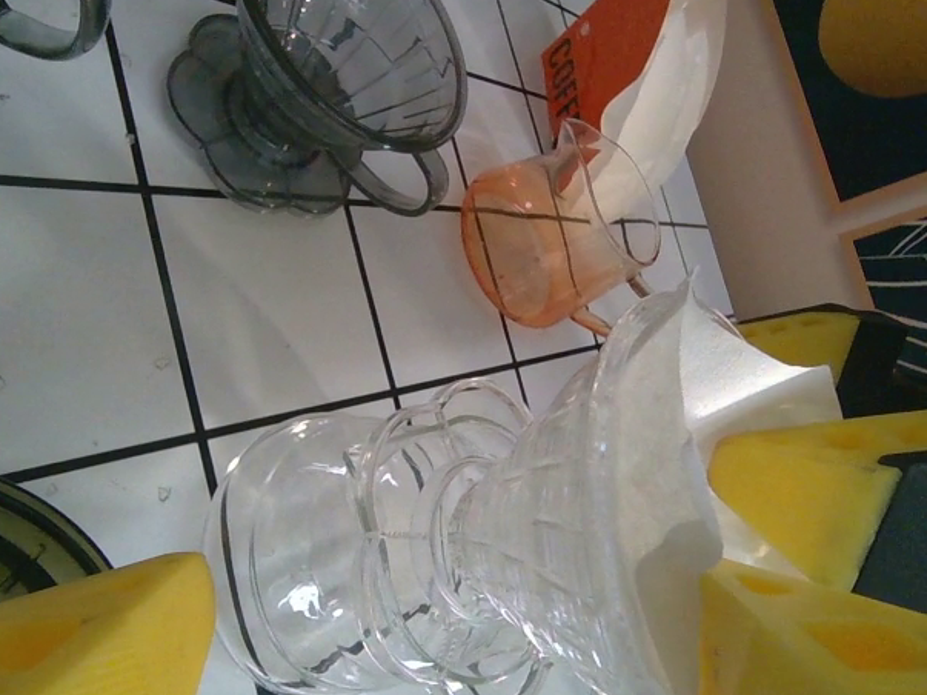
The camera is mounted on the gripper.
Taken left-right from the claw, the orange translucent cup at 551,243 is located 7.5cm right.
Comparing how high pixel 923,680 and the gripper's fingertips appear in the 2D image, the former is lower.
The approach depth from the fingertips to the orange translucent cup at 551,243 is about 32.4cm.
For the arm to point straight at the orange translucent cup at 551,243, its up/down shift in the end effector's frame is 3.6cm down.
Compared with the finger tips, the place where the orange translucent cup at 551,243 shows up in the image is higher.
